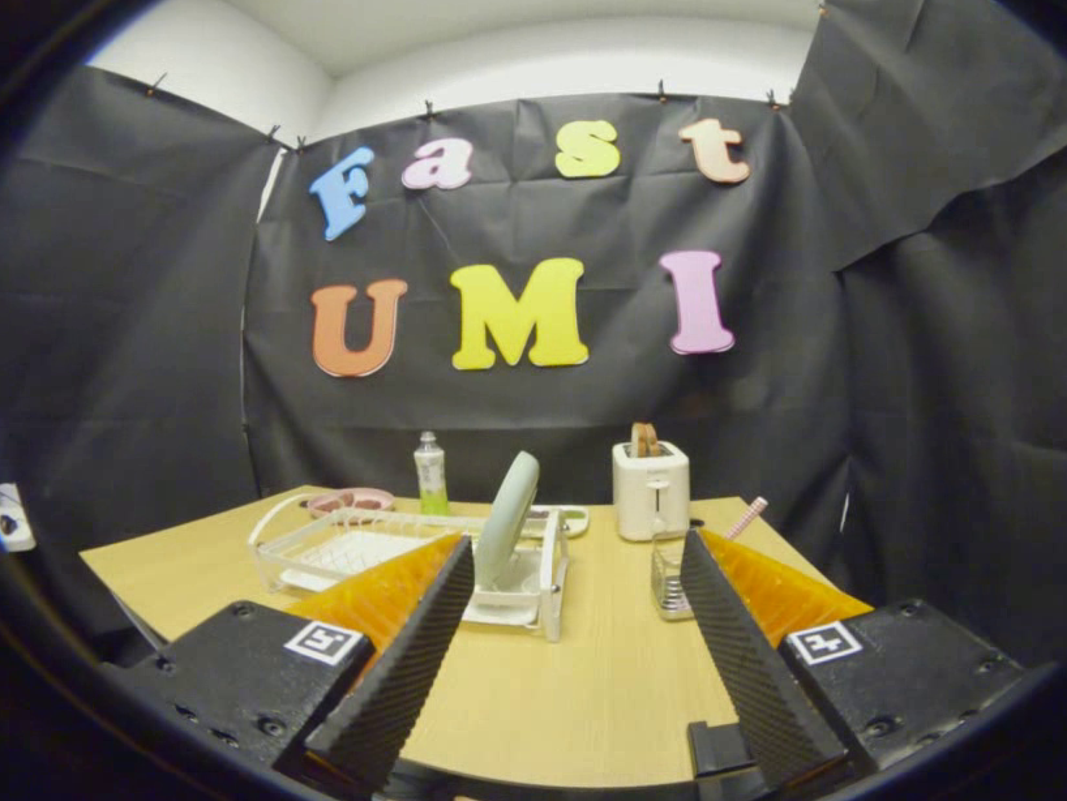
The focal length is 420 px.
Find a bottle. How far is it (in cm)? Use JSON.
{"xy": [431, 458], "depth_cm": 77.1}
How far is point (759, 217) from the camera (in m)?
1.034
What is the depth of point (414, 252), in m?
1.060
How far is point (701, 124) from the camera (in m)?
1.076
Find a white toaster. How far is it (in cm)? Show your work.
Position in the image: (651, 478)
Endpoints: (613, 492), (689, 490)
Size in pixels = √((689 − 613)² + (492 − 490)²) = 76 px
Real size ≈ 12.9 cm
Distance = focal length × real size ÷ size in pixels = 420 × 12.9 ÷ 76 = 71.3 cm
